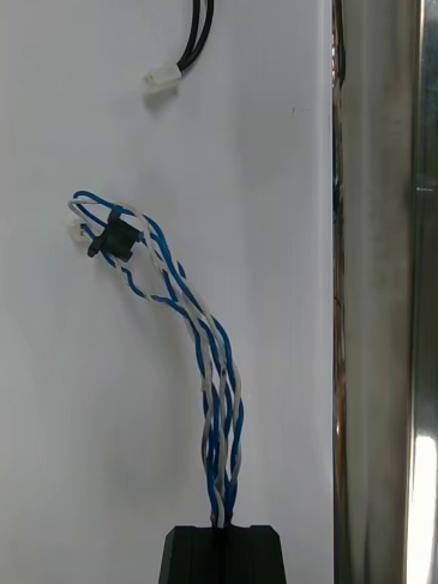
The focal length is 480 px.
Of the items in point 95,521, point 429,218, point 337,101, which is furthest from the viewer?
point 95,521

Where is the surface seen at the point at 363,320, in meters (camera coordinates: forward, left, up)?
(0.135, -0.041, -0.008)

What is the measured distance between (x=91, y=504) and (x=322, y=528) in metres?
0.08

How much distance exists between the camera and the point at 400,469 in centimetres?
12.8

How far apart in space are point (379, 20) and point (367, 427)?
0.11 meters

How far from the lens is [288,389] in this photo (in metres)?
0.15

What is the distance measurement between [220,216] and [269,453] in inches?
3.04

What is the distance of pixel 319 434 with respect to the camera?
0.15m

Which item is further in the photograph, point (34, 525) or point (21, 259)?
point (34, 525)

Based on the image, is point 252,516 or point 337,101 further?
point 252,516

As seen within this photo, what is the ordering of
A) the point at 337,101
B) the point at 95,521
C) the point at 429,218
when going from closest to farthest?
the point at 429,218
the point at 337,101
the point at 95,521

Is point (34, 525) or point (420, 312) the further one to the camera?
point (34, 525)

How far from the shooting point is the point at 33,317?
139mm

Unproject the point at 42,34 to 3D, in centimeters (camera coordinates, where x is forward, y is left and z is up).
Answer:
(12.2, 4.5, 6.6)

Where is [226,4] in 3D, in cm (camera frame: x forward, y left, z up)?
(12.2, -0.2, 7.3)

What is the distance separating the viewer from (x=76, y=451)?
0.492ft

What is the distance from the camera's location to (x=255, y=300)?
0.14 meters

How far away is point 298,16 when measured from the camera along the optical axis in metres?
0.12

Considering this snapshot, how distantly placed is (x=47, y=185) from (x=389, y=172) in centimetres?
8.9

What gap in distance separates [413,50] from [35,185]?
0.322ft

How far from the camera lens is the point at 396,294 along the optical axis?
0.386 feet

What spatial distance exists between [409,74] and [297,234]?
4.9cm

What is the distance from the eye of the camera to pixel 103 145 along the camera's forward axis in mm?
129
